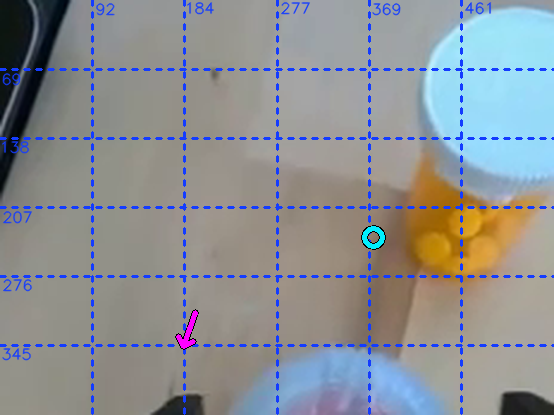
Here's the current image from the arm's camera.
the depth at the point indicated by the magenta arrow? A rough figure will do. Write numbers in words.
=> sixteen centimetres
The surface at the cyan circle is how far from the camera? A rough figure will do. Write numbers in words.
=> sixteen centimetres
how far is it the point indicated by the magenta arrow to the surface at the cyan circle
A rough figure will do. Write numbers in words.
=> five centimetres
